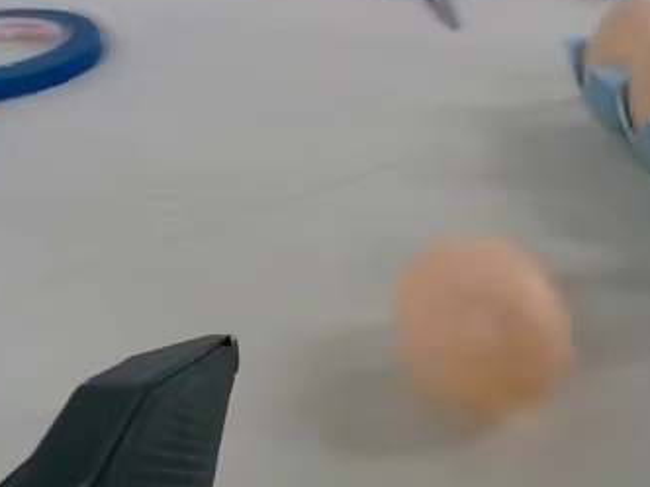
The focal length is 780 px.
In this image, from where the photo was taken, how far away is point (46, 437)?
0.072 meters

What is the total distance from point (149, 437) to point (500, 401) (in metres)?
0.122

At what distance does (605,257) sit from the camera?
0.253m

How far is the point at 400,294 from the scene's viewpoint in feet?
0.621

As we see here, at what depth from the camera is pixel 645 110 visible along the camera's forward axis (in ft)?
0.858

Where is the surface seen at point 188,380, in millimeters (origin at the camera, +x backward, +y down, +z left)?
(-87, 15, 15)

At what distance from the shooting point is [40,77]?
40.1 cm

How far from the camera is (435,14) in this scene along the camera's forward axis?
1.583ft

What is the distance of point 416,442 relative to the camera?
0.179 m

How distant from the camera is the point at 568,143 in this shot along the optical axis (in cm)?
31.8

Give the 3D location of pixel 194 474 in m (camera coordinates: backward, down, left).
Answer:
(-0.087, 0.026, 0.015)

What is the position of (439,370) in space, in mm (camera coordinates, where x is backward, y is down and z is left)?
(-182, 30, -27)

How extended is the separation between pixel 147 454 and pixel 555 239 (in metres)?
0.215

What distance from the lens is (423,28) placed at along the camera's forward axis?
0.463 meters
